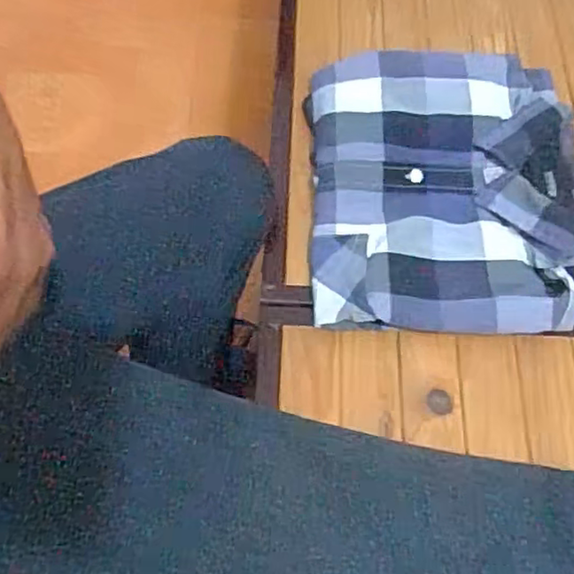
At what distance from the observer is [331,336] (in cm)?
53.1

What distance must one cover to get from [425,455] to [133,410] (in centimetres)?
22.4

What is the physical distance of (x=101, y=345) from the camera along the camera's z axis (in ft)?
1.568

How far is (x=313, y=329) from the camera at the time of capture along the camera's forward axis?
1.743 feet

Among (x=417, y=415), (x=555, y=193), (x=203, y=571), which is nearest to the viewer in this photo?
(x=203, y=571)

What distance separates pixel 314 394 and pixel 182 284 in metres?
0.141

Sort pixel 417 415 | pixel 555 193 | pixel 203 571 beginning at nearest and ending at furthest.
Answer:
pixel 203 571, pixel 417 415, pixel 555 193

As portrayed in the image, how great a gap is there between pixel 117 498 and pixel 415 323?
266mm

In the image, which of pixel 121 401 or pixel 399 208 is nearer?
pixel 121 401

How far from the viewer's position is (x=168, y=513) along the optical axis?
18.42 inches

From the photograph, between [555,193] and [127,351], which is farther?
[555,193]

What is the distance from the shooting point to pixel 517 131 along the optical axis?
0.582 m

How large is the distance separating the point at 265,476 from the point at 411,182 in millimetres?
291

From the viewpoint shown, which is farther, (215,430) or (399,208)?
(399,208)

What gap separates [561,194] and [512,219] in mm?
53

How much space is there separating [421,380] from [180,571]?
234 mm

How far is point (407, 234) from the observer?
1.796 ft

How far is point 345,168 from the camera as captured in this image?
22.43 inches

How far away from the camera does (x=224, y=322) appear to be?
1.705 ft

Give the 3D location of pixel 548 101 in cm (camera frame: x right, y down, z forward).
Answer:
(25.6, -18.2, 59.4)

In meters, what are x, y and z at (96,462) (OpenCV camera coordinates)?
(-0.139, 0.128, 0.466)

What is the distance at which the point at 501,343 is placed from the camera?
1.733 feet

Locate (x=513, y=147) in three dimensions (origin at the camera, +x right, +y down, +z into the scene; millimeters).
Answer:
(214, -132, 577)
